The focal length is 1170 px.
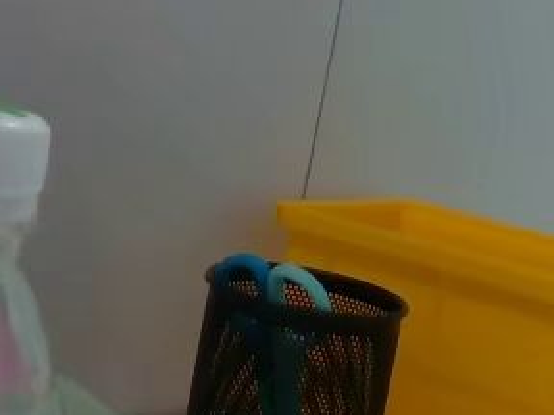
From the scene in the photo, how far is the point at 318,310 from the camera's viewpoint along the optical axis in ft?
1.424

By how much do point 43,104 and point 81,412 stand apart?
14.5 centimetres

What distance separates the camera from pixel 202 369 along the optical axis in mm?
461

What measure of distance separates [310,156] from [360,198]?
55 mm

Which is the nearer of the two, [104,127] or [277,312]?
[277,312]

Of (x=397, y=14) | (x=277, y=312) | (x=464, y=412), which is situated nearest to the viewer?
(x=277, y=312)

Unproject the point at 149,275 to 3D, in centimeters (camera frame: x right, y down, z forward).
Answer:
(-6.2, 3.3, 57.3)

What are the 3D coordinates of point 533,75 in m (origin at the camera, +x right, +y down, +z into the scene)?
(0.173, -0.089, 0.783)

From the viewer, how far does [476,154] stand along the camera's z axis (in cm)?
75.6

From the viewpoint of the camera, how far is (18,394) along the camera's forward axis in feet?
0.651

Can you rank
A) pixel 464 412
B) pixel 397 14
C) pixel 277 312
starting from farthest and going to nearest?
pixel 397 14 → pixel 464 412 → pixel 277 312

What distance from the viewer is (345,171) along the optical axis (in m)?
0.664

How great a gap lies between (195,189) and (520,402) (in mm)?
189

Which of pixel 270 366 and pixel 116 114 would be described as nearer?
pixel 270 366

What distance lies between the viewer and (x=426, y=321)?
21.23 inches

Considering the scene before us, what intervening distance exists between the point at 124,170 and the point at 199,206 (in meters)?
0.054

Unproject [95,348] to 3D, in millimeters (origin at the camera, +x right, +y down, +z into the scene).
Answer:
(-86, 67, 559)

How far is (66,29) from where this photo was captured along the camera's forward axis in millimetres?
506

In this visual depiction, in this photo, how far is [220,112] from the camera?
0.582 metres

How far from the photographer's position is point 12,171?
0.192m

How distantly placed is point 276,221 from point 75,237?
0.131m

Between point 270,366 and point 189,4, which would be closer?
point 270,366

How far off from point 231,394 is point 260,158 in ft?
0.622
